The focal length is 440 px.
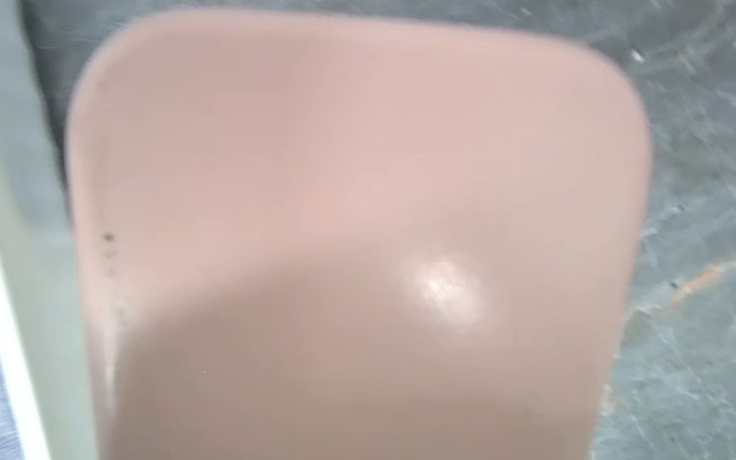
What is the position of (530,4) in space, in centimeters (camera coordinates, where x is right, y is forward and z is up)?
(6.9, 20.2, 9.0)

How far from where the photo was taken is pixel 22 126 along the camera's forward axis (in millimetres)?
190

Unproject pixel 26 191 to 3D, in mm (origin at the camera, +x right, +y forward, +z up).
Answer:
(-149, 182, 16)

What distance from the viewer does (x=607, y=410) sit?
213 millimetres

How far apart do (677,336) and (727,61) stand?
4.37 inches

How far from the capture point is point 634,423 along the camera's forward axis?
0.213 m

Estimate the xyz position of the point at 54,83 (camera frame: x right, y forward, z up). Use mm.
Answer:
(-160, 217, 69)

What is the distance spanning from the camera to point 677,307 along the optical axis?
0.208m

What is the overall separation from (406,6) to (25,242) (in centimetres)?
19.0

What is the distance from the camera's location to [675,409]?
0.694ft

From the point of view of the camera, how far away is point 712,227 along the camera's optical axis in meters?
0.205

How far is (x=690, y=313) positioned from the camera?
20.8cm

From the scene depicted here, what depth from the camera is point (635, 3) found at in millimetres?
200

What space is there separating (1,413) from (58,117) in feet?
0.456

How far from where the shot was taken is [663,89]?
0.202 m
